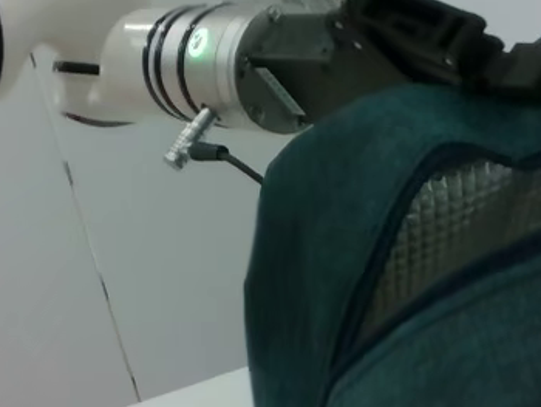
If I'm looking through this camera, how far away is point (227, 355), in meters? 1.5 meters
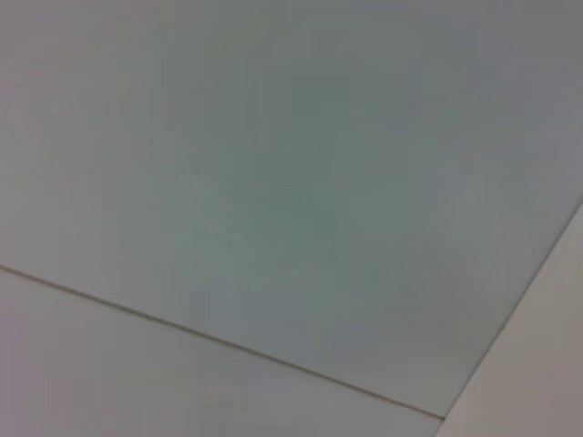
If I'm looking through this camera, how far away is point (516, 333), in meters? 0.4 meters
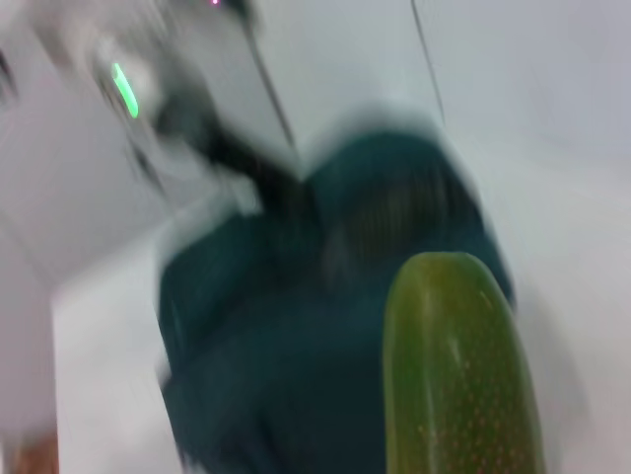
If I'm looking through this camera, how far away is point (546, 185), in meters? 0.6 meters
